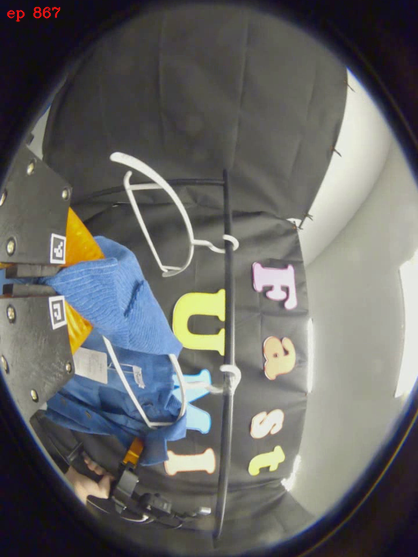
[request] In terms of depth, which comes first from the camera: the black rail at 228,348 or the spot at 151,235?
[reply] the black rail at 228,348
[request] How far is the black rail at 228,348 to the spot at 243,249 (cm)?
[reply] roughly 93.6 centimetres
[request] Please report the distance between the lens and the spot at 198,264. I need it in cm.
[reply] roughly 99.5 centimetres
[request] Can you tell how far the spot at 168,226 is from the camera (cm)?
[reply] roughly 100.0 centimetres
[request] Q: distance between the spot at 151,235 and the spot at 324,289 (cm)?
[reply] roughly 280.1 centimetres
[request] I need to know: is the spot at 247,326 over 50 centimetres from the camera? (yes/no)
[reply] yes
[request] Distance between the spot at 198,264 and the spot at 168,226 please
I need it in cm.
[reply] roughly 29.9 centimetres
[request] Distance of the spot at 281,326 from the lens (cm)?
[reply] roughly 105.5 centimetres
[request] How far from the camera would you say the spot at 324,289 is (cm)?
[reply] roughly 235.0 centimetres
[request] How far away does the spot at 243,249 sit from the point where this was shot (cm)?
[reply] roughly 115.4 centimetres
